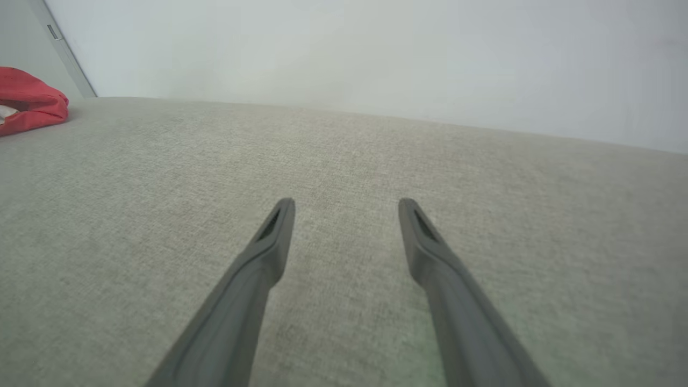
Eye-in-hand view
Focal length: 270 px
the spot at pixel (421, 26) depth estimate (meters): 0.373
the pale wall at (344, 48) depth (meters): 0.425
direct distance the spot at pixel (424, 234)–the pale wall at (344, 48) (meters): 0.420
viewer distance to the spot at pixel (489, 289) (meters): 0.107
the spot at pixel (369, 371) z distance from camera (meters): 0.086
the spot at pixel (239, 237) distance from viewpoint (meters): 0.135
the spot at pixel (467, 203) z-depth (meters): 0.150
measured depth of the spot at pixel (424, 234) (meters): 0.088
